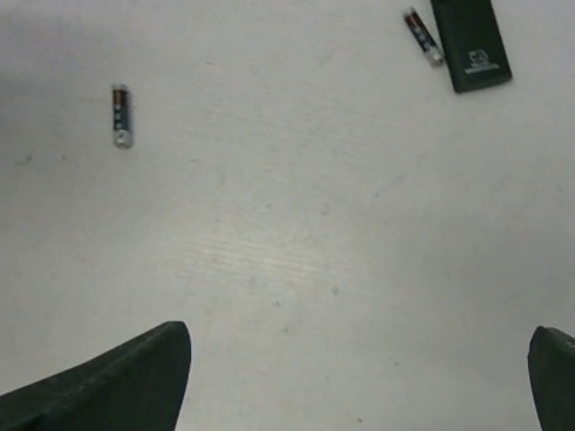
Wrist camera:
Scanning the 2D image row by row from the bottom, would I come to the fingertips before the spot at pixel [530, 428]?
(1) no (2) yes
1
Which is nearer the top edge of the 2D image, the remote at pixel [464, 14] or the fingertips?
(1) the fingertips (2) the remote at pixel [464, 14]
2
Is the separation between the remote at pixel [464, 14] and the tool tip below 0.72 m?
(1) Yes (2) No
1
